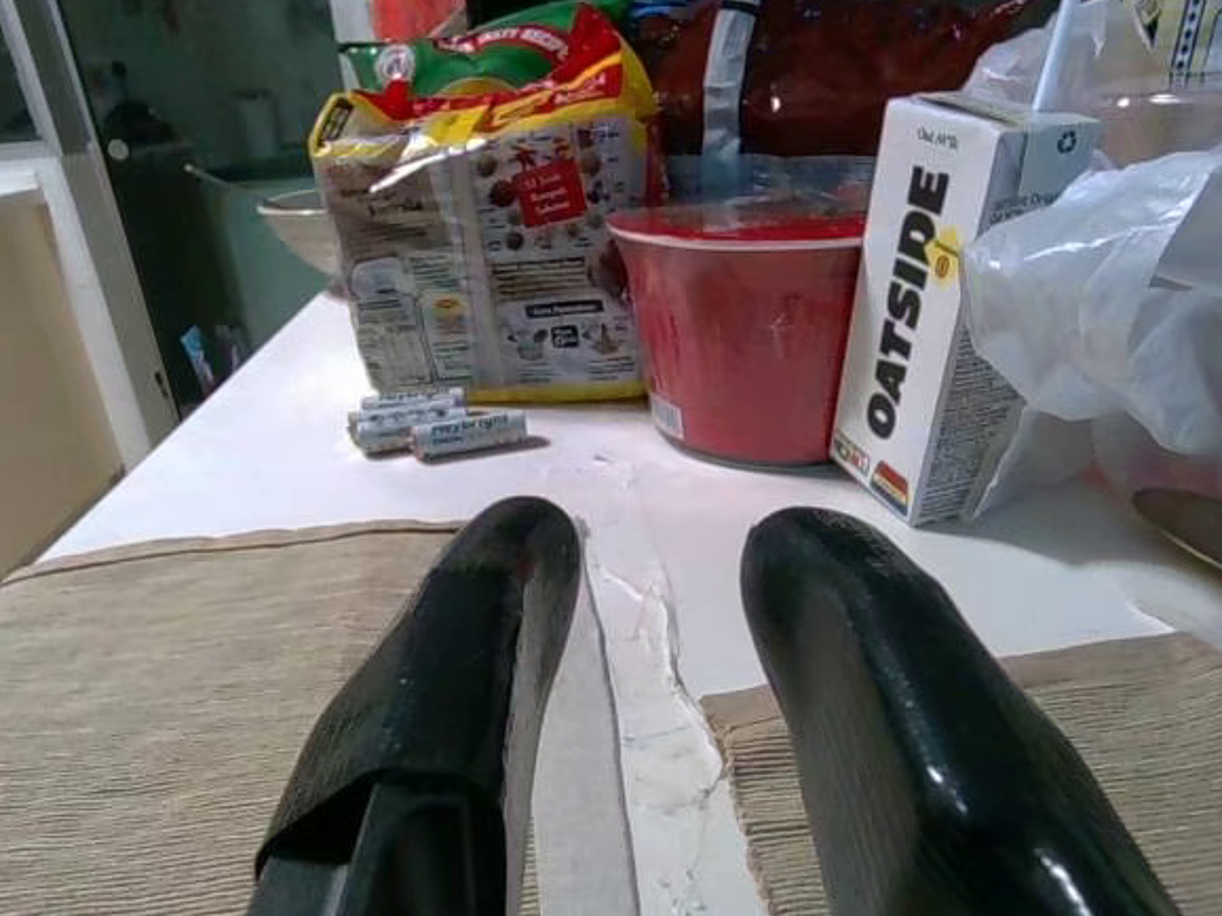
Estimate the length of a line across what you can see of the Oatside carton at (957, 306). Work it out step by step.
Actual size ≈ 12.5 cm
Edges: (917, 522), (996, 103)
Size in pixels = √((996 - 917)² + (522 - 103)²) = 426 px
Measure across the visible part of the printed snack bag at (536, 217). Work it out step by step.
Actual size ≈ 14.8 cm
Edges: (343, 262), (657, 190)
Size in pixels = √((657 - 343)² + (262 - 190)²) = 322 px
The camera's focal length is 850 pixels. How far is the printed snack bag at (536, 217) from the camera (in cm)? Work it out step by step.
Distance = focal length · actual size / size in pixels = 850 · 14.8 / 322 = 39.1 cm
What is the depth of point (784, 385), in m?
0.301
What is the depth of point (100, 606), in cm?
25.9
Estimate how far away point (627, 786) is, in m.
0.182
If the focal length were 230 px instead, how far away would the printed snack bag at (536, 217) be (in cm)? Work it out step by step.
Distance = focal length · actual size / size in pixels = 230 · 14.8 / 322 = 10.6 cm
